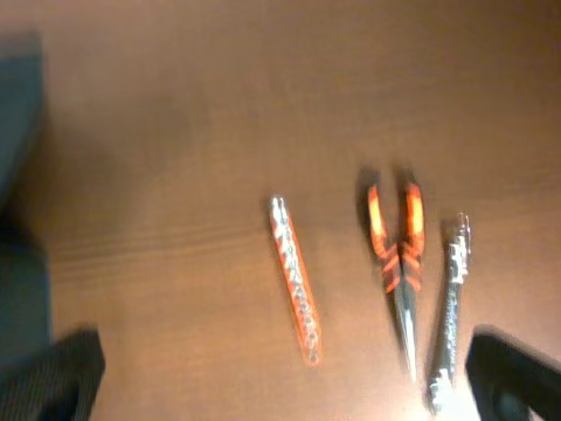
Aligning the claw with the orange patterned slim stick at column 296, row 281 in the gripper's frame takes 0.4 in right and 5.2 in down.
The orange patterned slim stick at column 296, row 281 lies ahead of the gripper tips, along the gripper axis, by 8.4 in.
